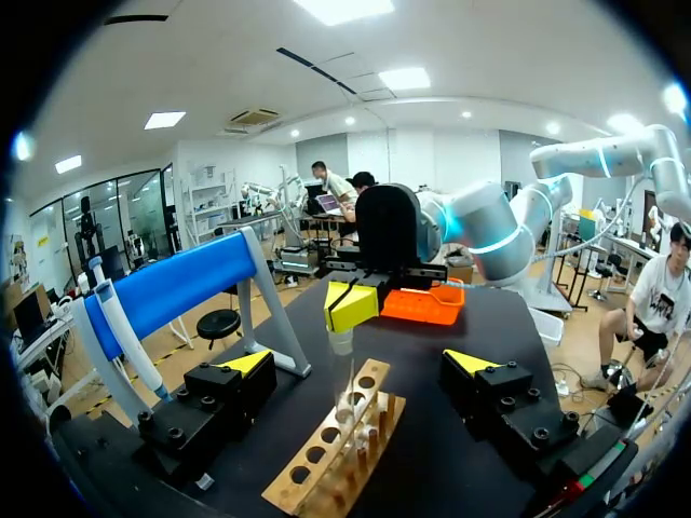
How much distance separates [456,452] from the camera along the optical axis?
219 mm

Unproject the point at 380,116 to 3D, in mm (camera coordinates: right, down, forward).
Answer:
(482, -3019, 3741)

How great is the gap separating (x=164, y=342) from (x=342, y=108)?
13.901 ft

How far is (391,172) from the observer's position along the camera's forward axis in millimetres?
4962

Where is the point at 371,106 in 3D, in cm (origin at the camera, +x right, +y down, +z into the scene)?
(27.1, -277.9, 316.1)

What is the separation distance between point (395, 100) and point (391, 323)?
3.797 metres

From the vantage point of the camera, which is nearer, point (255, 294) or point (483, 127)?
point (255, 294)

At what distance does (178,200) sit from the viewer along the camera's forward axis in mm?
3489

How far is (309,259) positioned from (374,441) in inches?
100.13

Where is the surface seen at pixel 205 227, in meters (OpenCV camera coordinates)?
(-2.926, -0.836, 3.722)

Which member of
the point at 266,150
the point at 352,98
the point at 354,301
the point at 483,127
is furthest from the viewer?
the point at 266,150

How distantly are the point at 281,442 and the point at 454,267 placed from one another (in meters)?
2.224

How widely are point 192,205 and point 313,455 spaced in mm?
4517

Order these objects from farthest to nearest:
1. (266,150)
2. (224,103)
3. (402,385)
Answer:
(266,150) > (224,103) > (402,385)

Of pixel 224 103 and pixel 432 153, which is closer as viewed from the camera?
pixel 224 103

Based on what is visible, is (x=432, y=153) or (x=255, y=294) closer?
(x=255, y=294)

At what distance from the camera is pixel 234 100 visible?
2286 mm

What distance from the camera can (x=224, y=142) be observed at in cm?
391.7

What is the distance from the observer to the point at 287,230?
116.22 inches

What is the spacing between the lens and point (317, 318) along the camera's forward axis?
0.573 m

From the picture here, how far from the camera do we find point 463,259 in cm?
228.9

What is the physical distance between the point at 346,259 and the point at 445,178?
16.964 ft

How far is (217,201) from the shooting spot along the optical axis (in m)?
4.031
